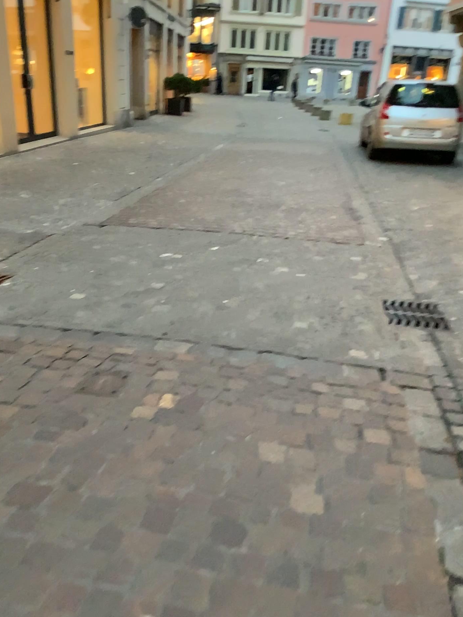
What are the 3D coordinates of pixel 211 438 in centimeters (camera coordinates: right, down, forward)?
(-8, 51, 207)

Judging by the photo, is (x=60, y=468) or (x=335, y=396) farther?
(x=335, y=396)

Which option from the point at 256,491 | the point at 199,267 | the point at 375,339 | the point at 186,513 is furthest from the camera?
the point at 199,267

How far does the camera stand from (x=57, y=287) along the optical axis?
11.7 ft

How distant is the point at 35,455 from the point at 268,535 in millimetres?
897

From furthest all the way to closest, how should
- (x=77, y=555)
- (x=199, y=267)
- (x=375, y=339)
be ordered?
(x=199, y=267)
(x=375, y=339)
(x=77, y=555)

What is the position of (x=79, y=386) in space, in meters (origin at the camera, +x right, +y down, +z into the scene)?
(-0.69, 0.35, 2.38)

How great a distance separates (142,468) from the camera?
189cm

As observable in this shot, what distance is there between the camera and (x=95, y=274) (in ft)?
12.5

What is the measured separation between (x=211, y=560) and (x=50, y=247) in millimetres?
3518

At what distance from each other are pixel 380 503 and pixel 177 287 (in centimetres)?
218

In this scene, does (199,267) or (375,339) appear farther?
(199,267)

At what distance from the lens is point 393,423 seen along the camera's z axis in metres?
2.25

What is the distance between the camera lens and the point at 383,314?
338 centimetres

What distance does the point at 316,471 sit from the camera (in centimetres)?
194

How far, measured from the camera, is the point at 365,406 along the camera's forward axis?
2369mm

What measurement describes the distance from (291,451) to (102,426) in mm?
757

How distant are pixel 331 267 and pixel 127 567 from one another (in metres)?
3.07

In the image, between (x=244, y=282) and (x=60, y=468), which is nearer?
(x=60, y=468)

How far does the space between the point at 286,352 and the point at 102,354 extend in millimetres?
957

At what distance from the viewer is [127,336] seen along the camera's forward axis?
2866 millimetres

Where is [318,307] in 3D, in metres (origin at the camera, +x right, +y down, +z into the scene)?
(0.57, -0.01, 3.41)

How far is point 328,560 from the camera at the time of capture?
157 centimetres
